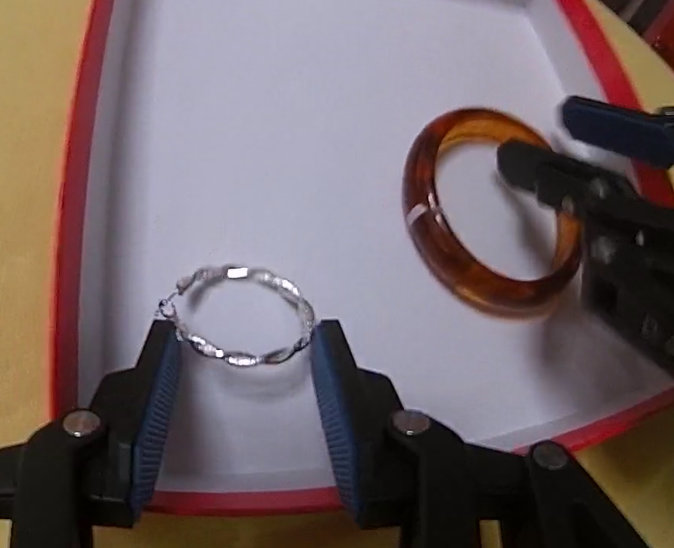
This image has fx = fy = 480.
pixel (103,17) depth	12 cm
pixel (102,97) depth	12 cm
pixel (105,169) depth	13 cm
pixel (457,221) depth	16 cm
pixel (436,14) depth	20 cm
